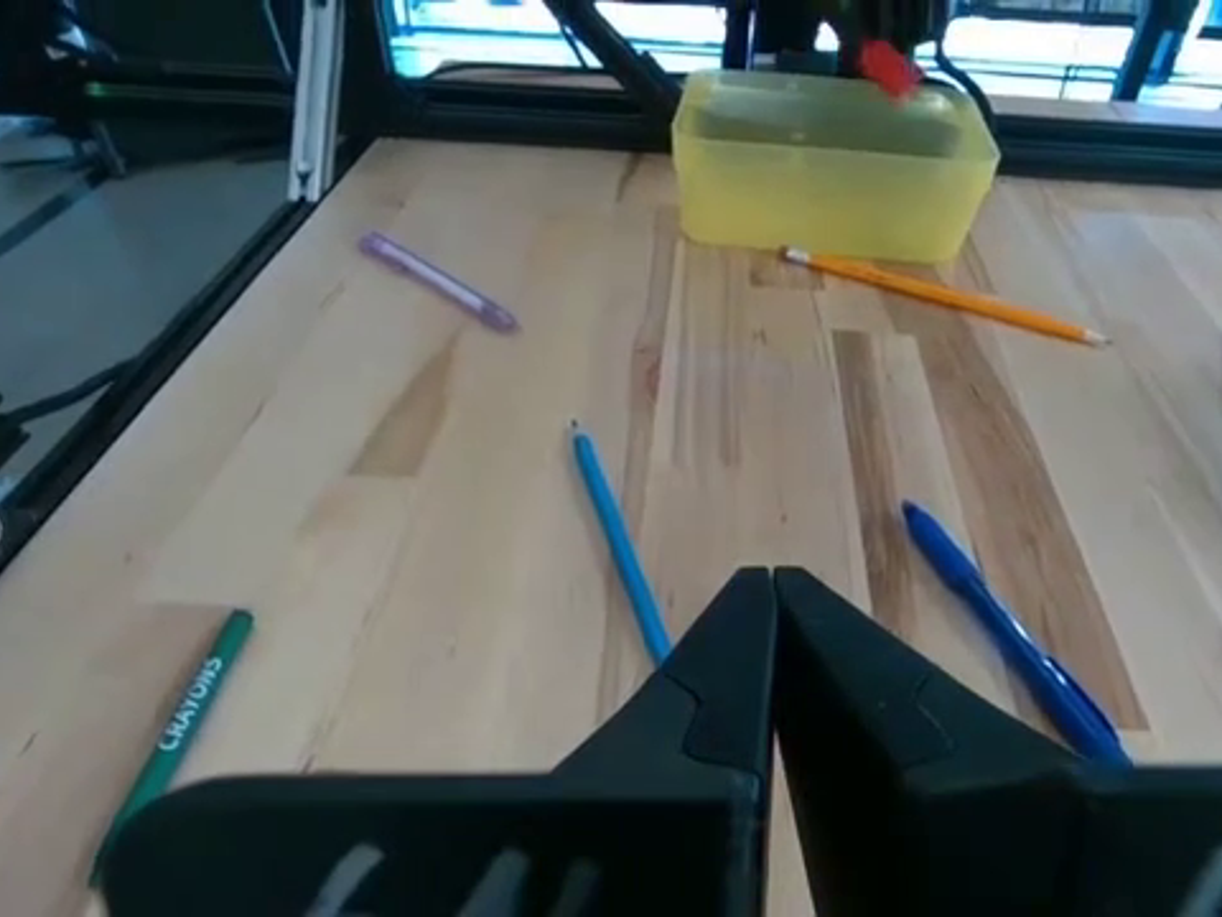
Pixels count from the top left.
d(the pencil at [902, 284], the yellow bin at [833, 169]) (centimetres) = 7.4
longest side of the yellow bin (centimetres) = 17.9
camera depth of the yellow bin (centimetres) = 45.8
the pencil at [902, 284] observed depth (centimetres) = 46.5
